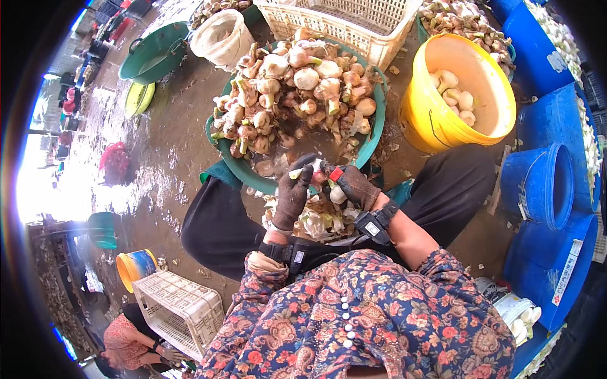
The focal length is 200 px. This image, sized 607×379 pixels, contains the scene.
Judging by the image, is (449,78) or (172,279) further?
(172,279)

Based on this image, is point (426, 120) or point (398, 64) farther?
point (398, 64)

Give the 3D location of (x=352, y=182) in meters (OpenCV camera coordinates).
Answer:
(0.061, -0.017, 0.357)

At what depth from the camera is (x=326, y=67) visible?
433 mm

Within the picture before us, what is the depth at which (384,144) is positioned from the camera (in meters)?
0.664

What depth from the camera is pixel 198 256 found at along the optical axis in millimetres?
369

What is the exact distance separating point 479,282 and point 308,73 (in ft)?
3.295

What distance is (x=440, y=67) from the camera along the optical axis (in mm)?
429

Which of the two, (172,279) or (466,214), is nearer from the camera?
(466,214)

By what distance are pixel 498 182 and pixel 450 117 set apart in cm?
41.8

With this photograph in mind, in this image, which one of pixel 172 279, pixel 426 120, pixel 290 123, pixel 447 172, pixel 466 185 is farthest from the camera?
pixel 172 279

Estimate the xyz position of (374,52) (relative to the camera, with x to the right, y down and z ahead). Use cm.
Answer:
(16.9, -42.8, 46.7)

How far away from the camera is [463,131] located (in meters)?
0.322

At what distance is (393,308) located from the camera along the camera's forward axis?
166 mm

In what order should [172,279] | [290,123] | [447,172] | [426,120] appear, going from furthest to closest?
[172,279] > [290,123] > [426,120] > [447,172]

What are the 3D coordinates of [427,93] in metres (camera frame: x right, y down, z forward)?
(0.235, -0.214, 0.338)

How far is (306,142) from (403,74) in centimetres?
50.4

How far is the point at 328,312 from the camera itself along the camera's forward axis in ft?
0.645

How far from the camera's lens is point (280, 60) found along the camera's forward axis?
40.3 cm

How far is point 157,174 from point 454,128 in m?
1.365

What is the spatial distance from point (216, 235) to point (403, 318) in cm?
38.1

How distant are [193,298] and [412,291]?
1.010 m

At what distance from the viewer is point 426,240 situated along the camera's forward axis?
0.316 metres
